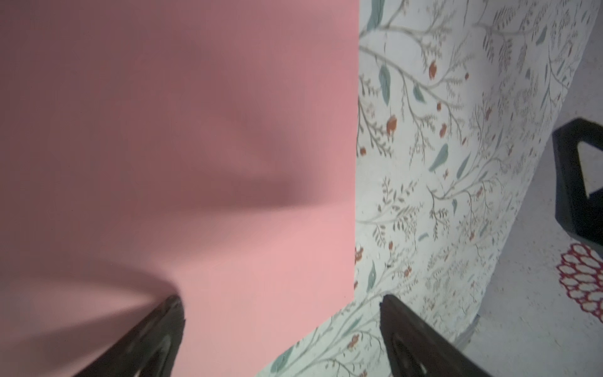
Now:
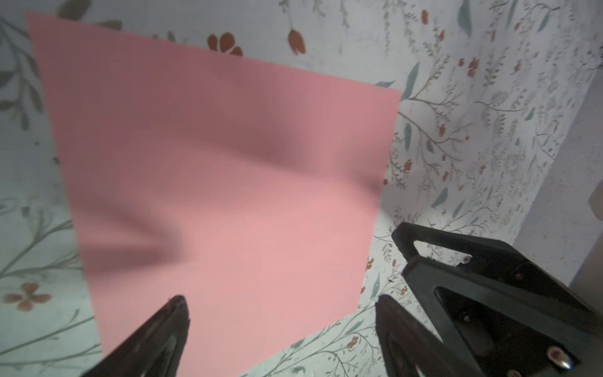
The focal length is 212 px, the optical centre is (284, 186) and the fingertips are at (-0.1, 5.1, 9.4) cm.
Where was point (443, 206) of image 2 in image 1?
[444, 167]
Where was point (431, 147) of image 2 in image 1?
[420, 95]
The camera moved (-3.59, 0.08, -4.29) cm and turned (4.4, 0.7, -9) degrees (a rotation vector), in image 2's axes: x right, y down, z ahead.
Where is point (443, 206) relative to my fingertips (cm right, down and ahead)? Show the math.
Same point in image 1: (444, 167)
Lens distortion: small
Without the rotation = (444, 167) rotated by (-4.4, -0.7, 9) degrees = (440, 208)
Parallax in x = 440 - 443 = -3 px, too small to triangulate
Depth: about 25.2 cm
Right of the camera: about 19.2 cm
Down from the camera: about 2.2 cm
From the fingertips = (right, down, depth) - fingertips = (19.2, 2.2, 25.2) - (-0.1, 5.1, 9.4) = (19.3, -2.9, 15.8) cm
If I closed now, would that point be between the fingertips? no
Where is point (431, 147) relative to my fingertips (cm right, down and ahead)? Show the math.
Same point in image 1: (420, 95)
Lens distortion: small, but non-square pixels can throw off triangulation
Depth: about 20.2 cm
Right of the camera: about 14.2 cm
Down from the camera: about -3.5 cm
From the fingertips = (right, down, depth) - fingertips = (14.2, -3.5, 20.2) - (-0.1, 5.1, 9.4) = (14.3, -8.6, 10.8) cm
If I closed now, would that point be between the fingertips? no
